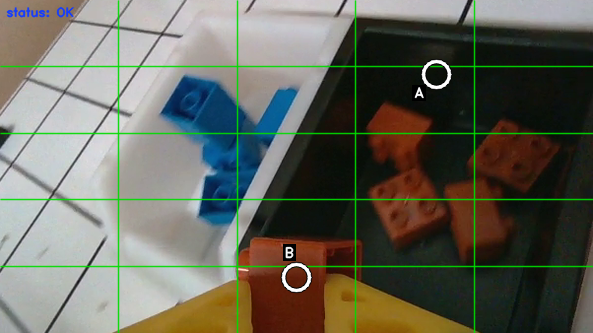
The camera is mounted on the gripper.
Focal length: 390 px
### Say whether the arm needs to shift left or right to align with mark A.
right

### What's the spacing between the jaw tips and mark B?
0.6 in

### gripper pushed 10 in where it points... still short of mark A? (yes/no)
no

